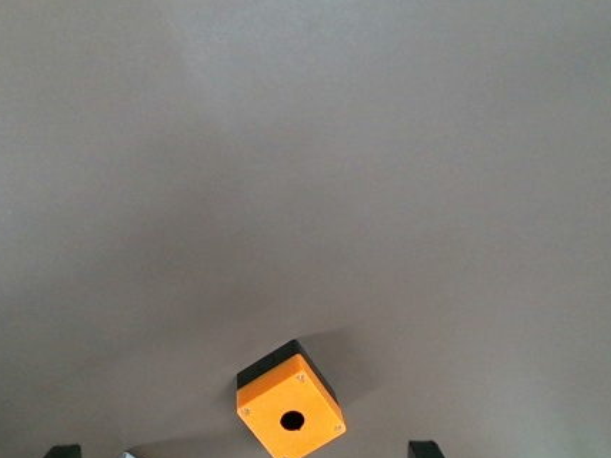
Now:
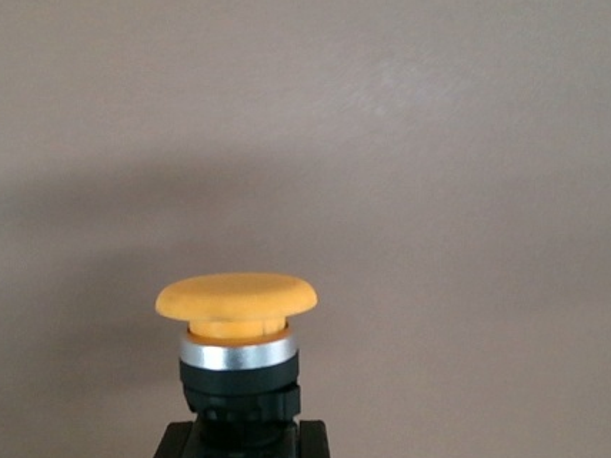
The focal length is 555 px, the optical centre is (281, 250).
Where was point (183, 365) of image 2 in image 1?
moved
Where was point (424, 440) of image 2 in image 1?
[473, 78]
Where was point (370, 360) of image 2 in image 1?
[420, 26]
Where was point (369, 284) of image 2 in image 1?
out of view
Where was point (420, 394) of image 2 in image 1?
[461, 43]
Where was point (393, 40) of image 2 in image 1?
out of view
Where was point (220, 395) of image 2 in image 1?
moved
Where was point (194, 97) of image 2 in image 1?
out of view
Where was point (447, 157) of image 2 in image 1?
out of view
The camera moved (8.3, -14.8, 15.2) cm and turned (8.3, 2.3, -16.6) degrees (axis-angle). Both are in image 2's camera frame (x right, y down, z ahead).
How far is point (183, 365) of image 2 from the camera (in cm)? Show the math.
Match in image 1: it moved, so can't triangulate
Depth by eye ≈ 13.9 cm
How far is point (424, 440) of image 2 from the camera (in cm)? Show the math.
Match in image 1: (473, 78)
Lens distortion: small
With the camera's turn undone = (473, 78) rotated by (-8.3, -2.3, 16.6) degrees = (472, 219)
Parallax in y = 219 - 440 = -221 px
Pixels from centre = 219 - 250 = -31 px
Depth = (focal length * move down - pixels from centre * move ahead) / parallax = (555 * (-14.8) - (-31) * 15.2) / (-221) = (-8214 - (-471.2)) / (-221) = -7742.8 / (-221) = 35.0 cm
